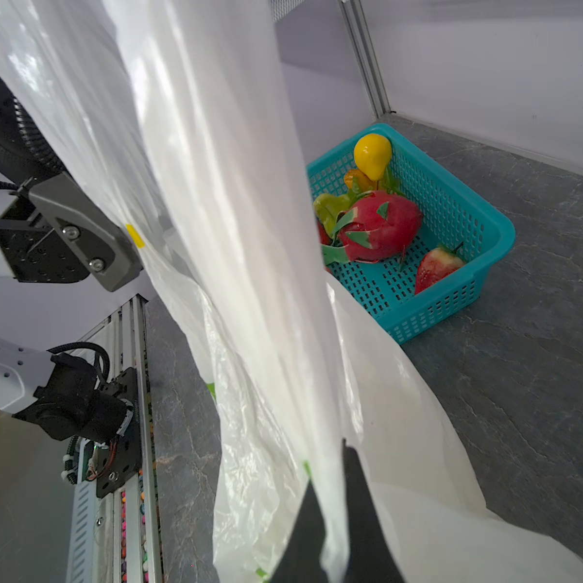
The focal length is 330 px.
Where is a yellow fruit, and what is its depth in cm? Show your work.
Location: (373, 148)
Endpoints: (355, 147), (388, 163)
Apparent size = sqrt((388 - 355)**2 + (163 - 147)**2) = 37 px
Physical size ~ 5.7 cm
Depth = focal length * physical size / apparent size = 330 * 5.7 / 37 = 50.8 cm
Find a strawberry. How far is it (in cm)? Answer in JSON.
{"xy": [441, 262], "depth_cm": 39.8}
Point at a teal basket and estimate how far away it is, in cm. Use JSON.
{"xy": [460, 219], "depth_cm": 39.4}
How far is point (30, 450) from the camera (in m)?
0.599
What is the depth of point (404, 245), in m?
0.460
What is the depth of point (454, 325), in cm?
40.1
